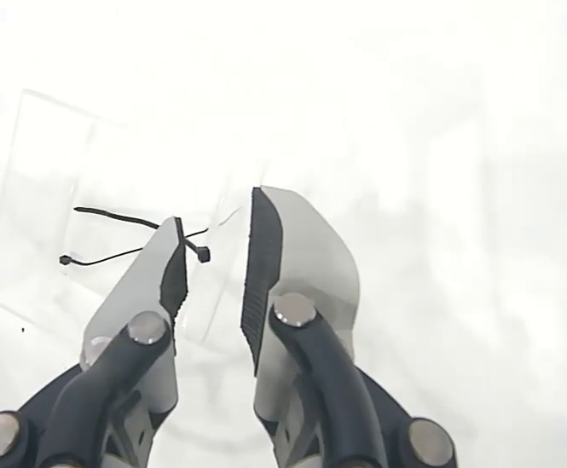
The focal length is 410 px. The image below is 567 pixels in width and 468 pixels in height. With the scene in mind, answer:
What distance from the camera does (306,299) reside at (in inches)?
3.44

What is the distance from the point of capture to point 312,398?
7.6cm

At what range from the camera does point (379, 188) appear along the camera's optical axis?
0.17 meters

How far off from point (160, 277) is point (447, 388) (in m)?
0.13

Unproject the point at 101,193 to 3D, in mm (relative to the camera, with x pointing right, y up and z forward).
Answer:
(-91, 16, 195)

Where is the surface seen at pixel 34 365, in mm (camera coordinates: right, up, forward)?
(-139, -78, 216)

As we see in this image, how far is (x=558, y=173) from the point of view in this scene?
15.6 centimetres

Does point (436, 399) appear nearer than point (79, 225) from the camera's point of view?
Yes

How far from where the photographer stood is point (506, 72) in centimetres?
15.5

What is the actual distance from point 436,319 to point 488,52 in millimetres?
105

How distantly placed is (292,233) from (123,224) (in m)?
0.12

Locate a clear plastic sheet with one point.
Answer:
(36, 193)

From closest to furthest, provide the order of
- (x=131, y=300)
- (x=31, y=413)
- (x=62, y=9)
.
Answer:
1. (x=31, y=413)
2. (x=131, y=300)
3. (x=62, y=9)

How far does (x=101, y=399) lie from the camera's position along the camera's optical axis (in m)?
0.07

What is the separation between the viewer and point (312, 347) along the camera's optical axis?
0.08 m

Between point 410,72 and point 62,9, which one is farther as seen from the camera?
point 62,9

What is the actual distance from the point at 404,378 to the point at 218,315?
8.3cm

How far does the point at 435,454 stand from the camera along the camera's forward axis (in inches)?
2.85
